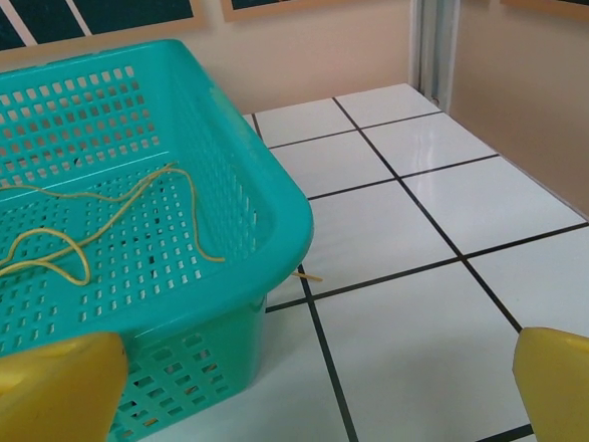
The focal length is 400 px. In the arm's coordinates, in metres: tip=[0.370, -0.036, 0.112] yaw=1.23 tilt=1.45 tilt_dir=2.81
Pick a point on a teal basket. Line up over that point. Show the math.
Teal basket: at (88, 123)
Going straight down, the gripper lands: below the picture
Offset right in the picture ≈ -0.217 m
Offset up in the picture ≈ 0.293 m
Picture right, in the arm's axes = (cos(yaw), sin(yaw)) = (cos(1.23), sin(1.23)) = (0.334, 0.942)
Picture up, in the arm's axes = (-sin(yaw), cos(yaw)) = (-0.942, 0.334)
Move = offset right * picture right + offset up * picture up = -0.217 * (0.334, 0.942) + 0.293 * (-0.942, 0.334) = (-0.348, -0.107) m
New position = tip + move = (0.370, -0.036) + (-0.348, -0.107) = (0.022, -0.143) m
Length of the move = sqrt((-0.348)^2 + (-0.107)^2) = 0.364 m
Already lined up (within 0.02 m)? 0.364 >= 0.02, so no
